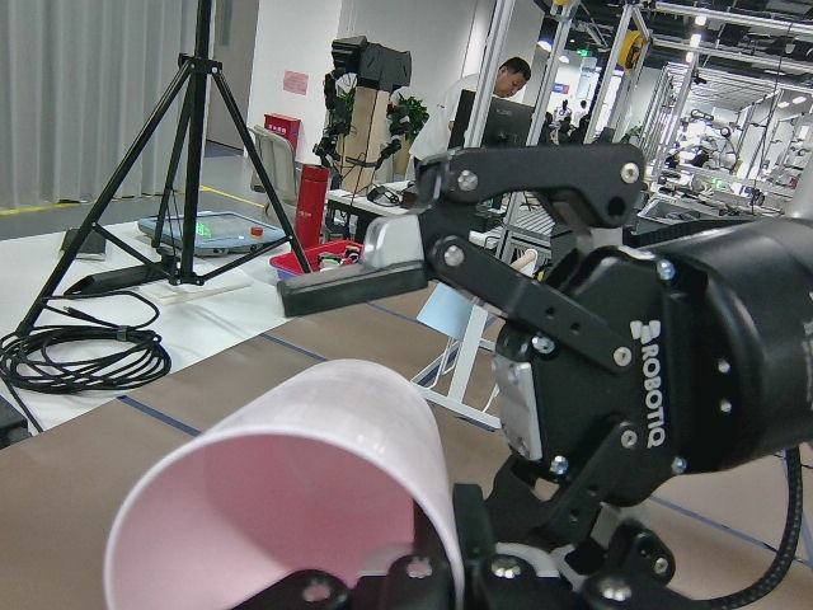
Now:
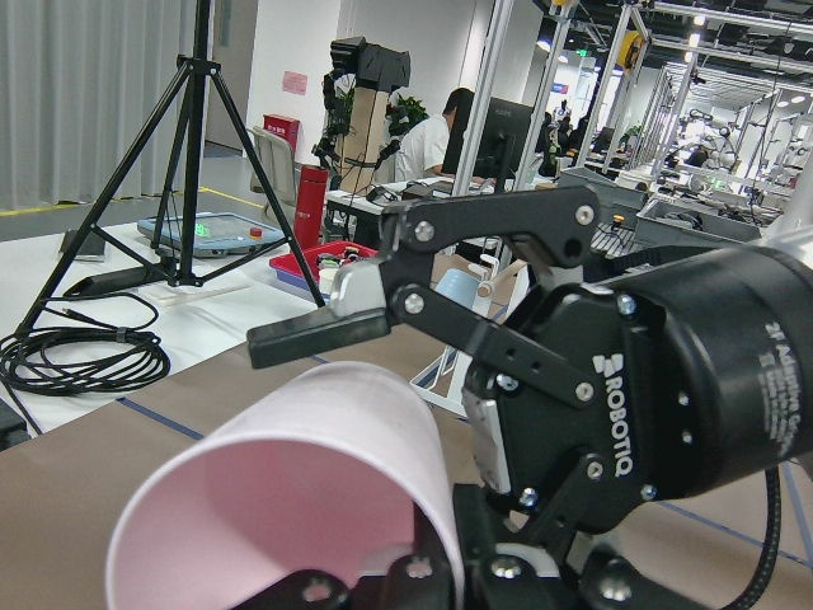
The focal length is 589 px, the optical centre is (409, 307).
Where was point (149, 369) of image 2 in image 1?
[150, 367]
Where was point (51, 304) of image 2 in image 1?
[52, 302]
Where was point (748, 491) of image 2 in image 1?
[749, 489]
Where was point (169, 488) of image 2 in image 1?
[172, 482]
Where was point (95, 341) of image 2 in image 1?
[96, 339]
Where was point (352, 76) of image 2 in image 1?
[353, 76]
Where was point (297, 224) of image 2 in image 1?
[298, 223]
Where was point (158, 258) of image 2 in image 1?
[159, 257]
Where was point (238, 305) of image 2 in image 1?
[238, 304]
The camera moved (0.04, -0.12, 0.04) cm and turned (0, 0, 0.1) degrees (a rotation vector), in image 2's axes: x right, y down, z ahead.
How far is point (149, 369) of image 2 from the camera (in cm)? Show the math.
Match in image 1: (150, 367)
Lens distortion: small
Corrected for the turn = (150, 367) rotated by (0, 0, -0.1) degrees = (150, 367)
Parallax in y = 367 - 369 = -2 px, too small to triangulate
Estimated depth ~ 83.3 cm
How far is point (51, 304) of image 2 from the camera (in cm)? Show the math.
Match in image 1: (52, 302)
Lens distortion: small
Corrected for the turn = (52, 302) rotated by (0, 0, -0.1) degrees = (52, 303)
Parallax in x = 52 - 51 = 1 px, too small to triangulate
Estimated depth ~ 96.1 cm
